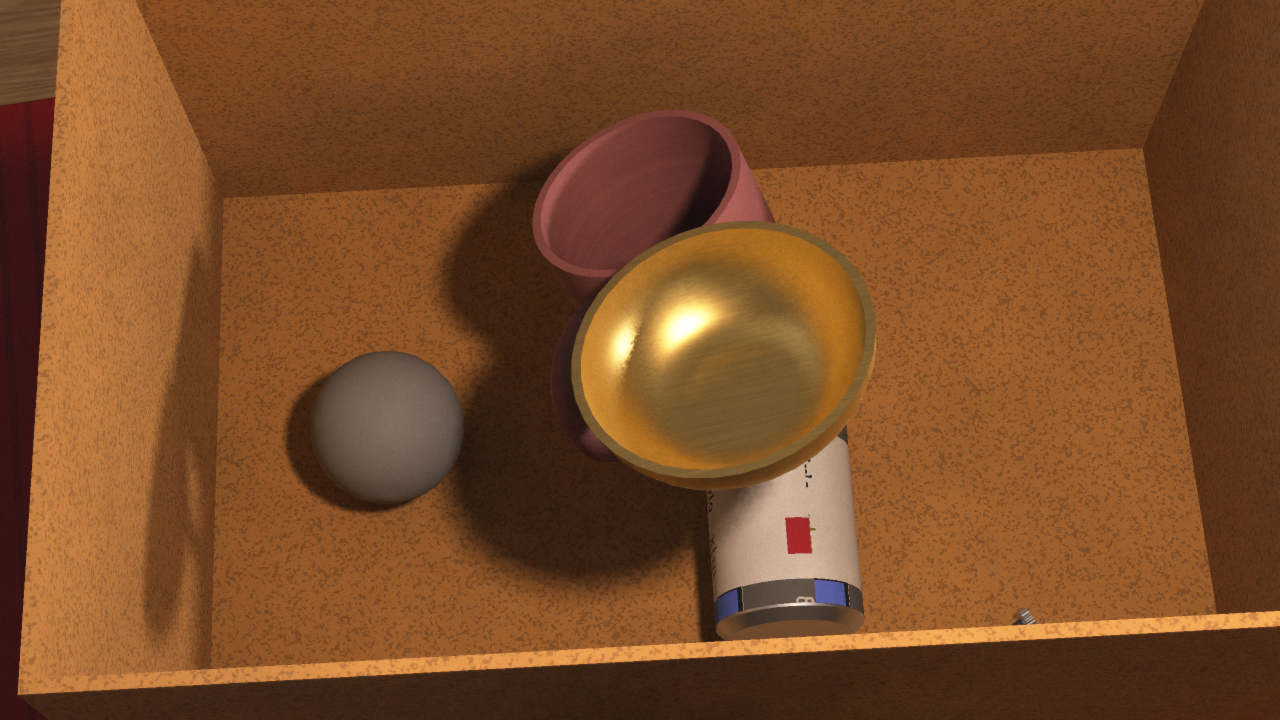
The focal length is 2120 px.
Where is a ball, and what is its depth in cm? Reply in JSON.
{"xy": [387, 427], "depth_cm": 75.9}
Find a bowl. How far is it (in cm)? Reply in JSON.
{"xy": [725, 355], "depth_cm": 66.8}
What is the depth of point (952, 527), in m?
0.80
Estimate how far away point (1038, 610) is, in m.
0.78
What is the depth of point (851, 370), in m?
0.64
